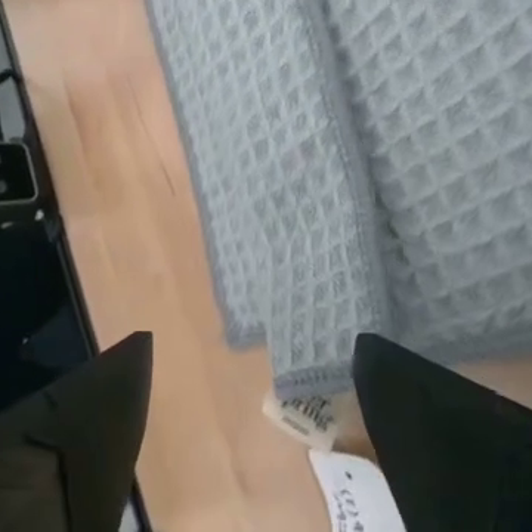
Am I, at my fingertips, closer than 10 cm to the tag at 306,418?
Yes.

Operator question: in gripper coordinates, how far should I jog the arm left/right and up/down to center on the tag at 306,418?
Right 1.8 cm, down 4.5 cm.

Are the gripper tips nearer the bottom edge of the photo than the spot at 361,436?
No.

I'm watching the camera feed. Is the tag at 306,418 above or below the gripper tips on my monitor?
Below.

